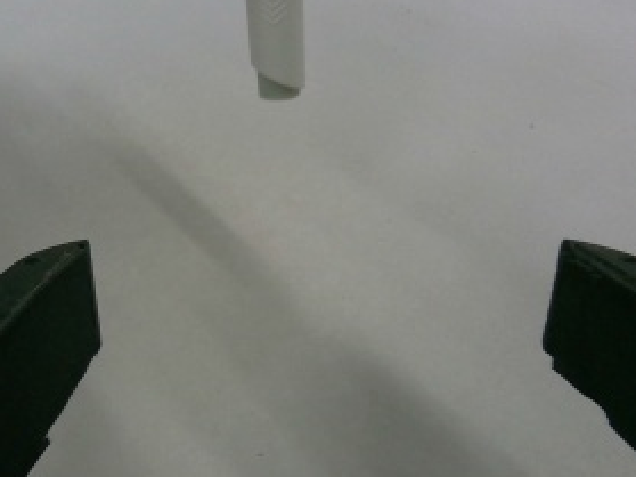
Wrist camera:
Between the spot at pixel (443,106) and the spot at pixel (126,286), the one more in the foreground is the spot at pixel (126,286).
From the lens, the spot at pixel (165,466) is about 12.9 centimeters away.
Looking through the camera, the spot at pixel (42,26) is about 26.7 centimeters away.
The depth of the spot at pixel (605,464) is 13.2 centimeters.
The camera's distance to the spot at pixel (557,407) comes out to 14.0 centimeters.
